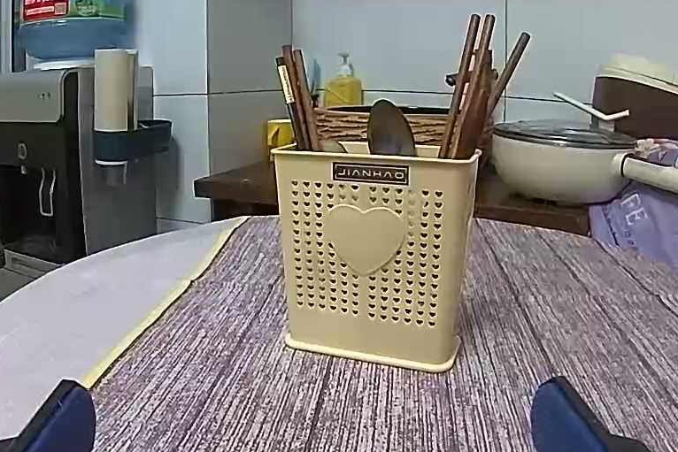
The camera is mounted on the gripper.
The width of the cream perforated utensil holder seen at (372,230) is 13.3 cm.
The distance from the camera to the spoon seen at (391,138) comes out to 40.6 cm.
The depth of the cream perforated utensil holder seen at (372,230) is 37.3 cm.
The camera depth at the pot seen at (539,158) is 87.5 cm.
